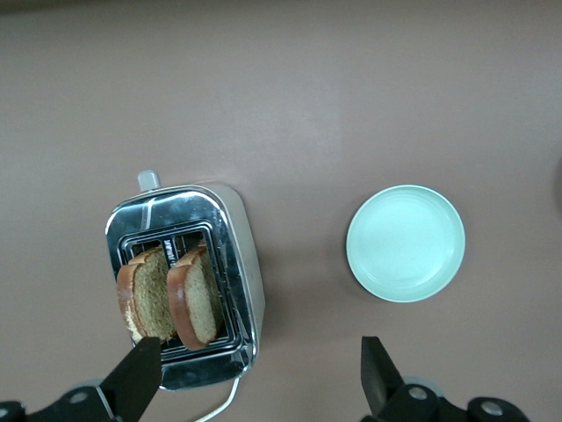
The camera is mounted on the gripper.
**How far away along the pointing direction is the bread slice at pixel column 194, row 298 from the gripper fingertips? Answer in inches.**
8.4 in

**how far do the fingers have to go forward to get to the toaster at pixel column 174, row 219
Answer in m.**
0.235 m

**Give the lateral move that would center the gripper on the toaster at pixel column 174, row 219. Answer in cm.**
11.7 cm left

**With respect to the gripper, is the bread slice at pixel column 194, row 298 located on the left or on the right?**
Left

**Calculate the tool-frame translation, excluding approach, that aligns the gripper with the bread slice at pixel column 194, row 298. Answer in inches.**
3.6 in left / 2.0 in down

